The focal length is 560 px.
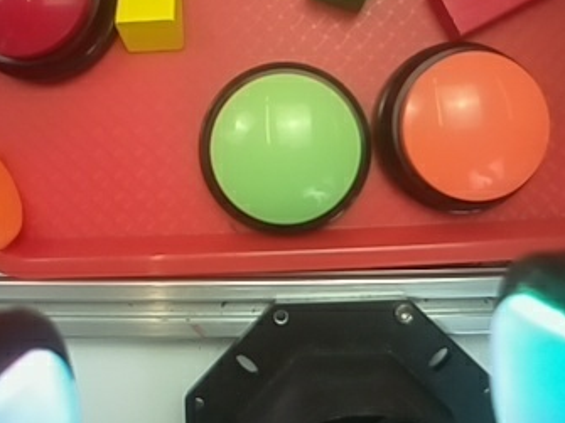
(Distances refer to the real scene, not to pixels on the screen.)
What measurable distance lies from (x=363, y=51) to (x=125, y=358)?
0.664 ft

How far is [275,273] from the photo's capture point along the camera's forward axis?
0.940ft

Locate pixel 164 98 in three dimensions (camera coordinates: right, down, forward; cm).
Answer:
(-6.2, -5.9, 28.8)

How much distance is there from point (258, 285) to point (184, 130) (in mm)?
89

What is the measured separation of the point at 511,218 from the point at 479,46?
9.4 cm

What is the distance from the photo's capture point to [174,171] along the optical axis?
291mm

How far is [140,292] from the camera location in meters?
0.287

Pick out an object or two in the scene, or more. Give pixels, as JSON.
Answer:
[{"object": "dark octagonal mount", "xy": [344, 413]}]

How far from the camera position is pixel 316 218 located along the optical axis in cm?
26.8

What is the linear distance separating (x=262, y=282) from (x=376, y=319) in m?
0.060

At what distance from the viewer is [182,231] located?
0.294 metres

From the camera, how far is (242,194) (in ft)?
0.862

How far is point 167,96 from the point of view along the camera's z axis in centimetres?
28.8

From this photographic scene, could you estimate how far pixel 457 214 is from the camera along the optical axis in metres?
0.296

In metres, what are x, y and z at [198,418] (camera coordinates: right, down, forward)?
(-0.040, 0.098, 0.272)
